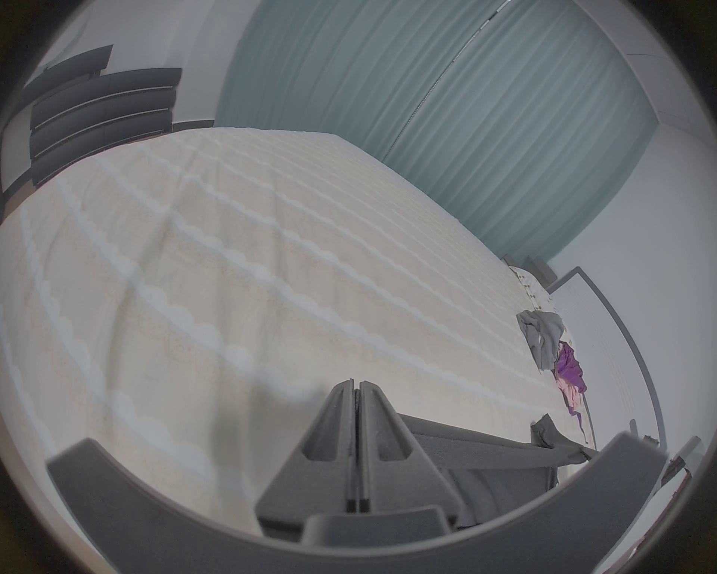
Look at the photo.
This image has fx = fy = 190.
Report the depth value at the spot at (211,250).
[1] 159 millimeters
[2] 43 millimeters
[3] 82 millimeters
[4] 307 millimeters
[1]
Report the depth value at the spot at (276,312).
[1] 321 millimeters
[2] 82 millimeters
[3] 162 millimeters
[3]
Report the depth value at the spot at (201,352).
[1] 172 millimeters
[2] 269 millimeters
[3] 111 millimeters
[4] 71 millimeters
[3]
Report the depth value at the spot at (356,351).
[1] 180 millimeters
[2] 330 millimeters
[1]
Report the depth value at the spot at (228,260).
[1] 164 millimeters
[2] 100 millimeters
[1]
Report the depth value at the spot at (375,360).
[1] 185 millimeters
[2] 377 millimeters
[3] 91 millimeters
[1]
